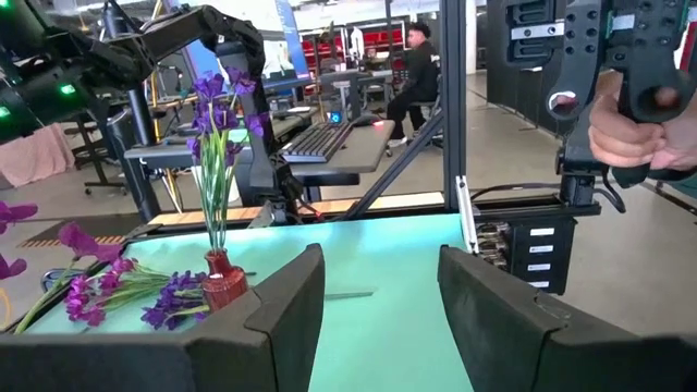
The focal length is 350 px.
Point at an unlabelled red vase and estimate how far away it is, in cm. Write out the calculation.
Location: (225, 286)
Edges: (202, 285), (242, 269)
Apparent size = sqrt((242 - 202)^2 + (285 - 269)^2) = 43 px
Physical size: about 5.5 cm
Distance = focal length * physical size / apparent size = 350 * 5.5 / 43 = 44.8 cm
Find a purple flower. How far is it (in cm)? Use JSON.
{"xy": [255, 120], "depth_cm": 63.3}
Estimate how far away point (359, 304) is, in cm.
52.9
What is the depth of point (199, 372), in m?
0.04
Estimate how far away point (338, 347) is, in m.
0.46
